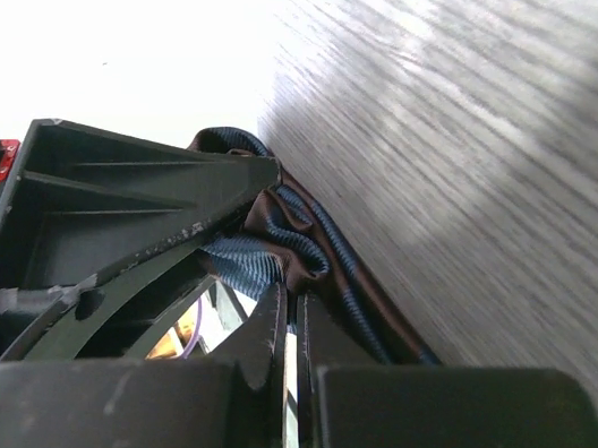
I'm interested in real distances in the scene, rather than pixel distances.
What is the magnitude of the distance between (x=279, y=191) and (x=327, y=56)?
57 millimetres

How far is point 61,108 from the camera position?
675 mm

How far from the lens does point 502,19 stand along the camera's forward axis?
0.06 meters

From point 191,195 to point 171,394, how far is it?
0.396 ft

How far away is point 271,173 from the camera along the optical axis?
15.7 cm

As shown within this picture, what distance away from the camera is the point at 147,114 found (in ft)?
1.43

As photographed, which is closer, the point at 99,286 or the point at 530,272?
the point at 530,272

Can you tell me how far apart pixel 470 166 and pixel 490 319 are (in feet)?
0.11

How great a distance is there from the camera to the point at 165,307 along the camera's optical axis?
5.89 inches

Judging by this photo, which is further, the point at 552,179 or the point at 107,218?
the point at 107,218

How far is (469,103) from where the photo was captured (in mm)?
75

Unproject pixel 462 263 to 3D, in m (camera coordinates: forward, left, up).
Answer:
(0.092, -0.034, -0.008)

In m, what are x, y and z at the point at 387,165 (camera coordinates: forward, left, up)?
(0.103, -0.021, 0.013)

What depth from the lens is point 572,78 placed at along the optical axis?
0.06m

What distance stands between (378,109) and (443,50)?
2.4cm

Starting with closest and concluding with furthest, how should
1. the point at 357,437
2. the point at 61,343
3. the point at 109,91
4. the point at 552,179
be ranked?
the point at 357,437 < the point at 552,179 < the point at 61,343 < the point at 109,91

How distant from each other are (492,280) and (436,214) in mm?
18

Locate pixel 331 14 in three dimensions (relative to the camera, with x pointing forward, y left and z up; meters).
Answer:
(0.102, -0.007, 0.048)

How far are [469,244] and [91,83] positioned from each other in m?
0.71

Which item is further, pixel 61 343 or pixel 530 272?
pixel 61 343

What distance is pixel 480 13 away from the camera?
6.7cm

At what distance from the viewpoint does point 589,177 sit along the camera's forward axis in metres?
0.06

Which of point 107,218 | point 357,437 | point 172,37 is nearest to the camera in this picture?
point 357,437
